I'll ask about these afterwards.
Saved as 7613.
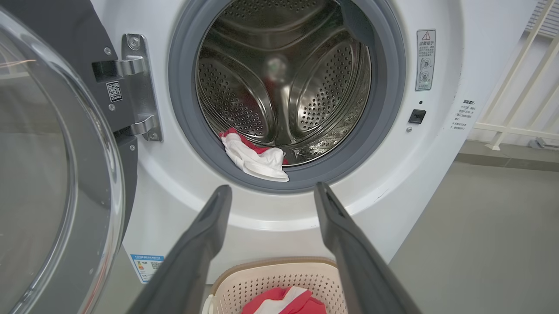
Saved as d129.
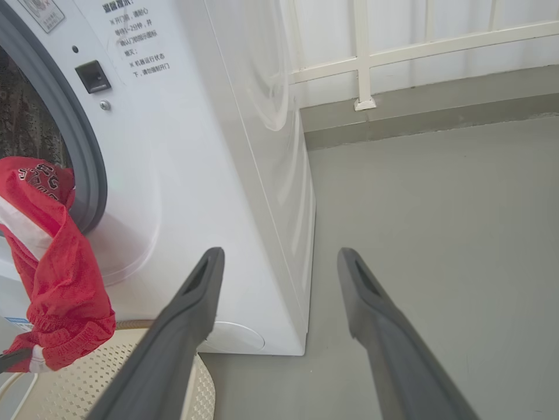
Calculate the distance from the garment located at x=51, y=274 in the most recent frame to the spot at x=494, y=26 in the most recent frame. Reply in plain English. Close to 117.6 cm.
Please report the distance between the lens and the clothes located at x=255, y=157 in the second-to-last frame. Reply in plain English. The clothes located at x=255, y=157 in the second-to-last frame sits about 39.1 cm away.
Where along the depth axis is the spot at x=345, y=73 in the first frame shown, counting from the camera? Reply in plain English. Somewhere near 52.3 cm.
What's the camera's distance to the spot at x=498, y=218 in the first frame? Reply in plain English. Maybe 80.4 cm.
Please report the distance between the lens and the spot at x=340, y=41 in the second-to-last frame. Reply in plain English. It's 48.5 cm away.
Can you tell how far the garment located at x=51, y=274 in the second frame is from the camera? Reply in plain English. About 28.5 cm.
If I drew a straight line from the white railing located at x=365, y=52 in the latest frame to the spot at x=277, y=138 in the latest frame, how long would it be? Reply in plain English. It comes to 66.2 cm.
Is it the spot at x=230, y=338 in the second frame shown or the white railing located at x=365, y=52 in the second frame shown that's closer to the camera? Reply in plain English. The nearer one is the spot at x=230, y=338 in the second frame shown.
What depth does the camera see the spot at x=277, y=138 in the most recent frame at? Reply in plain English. 38.4 cm or so.
